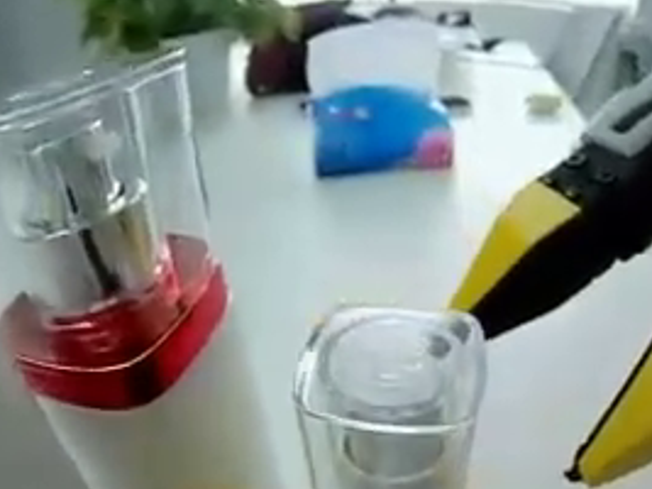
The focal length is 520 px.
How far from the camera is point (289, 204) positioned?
0.434 meters

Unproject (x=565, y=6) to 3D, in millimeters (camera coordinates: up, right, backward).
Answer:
(984, 912, -1755)

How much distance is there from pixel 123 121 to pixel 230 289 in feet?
0.831

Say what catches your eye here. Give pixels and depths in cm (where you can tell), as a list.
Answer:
- small clear-capped bottle (389, 441)
- red-collared pump bottle (103, 294): 7.6 cm

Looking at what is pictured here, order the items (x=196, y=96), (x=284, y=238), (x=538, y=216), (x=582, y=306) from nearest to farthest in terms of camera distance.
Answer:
(x=538, y=216)
(x=582, y=306)
(x=284, y=238)
(x=196, y=96)

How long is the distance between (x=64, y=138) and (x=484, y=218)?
0.354 metres

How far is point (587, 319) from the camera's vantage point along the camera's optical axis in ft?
0.872

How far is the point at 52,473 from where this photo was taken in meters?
0.060

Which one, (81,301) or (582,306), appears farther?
(582,306)

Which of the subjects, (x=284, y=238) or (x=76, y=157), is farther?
(x=284, y=238)

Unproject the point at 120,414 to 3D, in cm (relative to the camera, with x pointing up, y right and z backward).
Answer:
(-2.6, -3.3, -7.4)

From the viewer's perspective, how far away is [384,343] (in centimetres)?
8.0

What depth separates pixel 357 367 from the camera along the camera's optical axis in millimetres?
78

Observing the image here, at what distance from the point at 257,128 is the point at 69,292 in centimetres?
60.7

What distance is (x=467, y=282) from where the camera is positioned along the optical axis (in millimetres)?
123

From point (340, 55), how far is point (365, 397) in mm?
455

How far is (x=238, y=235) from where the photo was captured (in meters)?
0.388

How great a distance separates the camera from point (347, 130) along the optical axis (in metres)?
0.464
